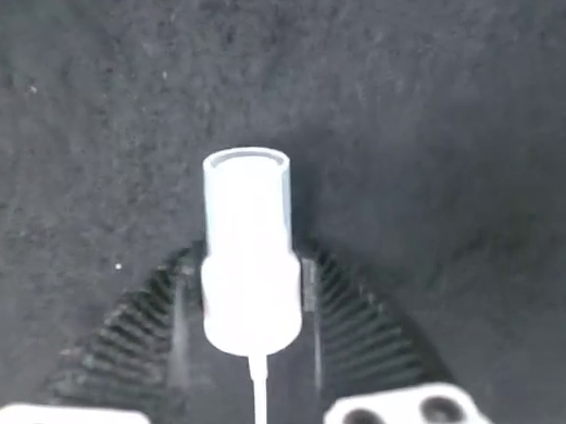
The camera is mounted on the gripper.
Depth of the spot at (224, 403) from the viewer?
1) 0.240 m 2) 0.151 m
2
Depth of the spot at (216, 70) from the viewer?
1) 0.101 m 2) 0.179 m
1
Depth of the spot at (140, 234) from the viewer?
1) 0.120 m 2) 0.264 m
1
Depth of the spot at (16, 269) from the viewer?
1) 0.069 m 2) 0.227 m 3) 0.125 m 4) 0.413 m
3
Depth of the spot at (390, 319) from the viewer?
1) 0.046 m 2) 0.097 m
2
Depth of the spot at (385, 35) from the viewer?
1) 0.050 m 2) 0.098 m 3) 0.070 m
2
